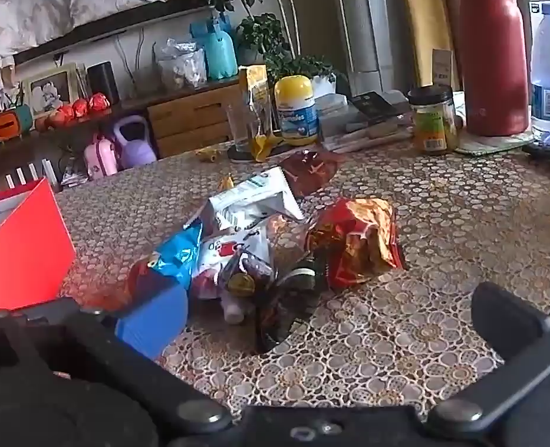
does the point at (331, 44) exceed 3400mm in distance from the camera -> No
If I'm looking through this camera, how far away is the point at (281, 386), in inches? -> About 10.7in
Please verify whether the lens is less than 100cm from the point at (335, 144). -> Yes
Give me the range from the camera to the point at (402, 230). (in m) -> About 0.407m
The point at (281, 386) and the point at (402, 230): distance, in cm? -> About 20.5cm
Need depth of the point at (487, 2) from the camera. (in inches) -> About 19.1in
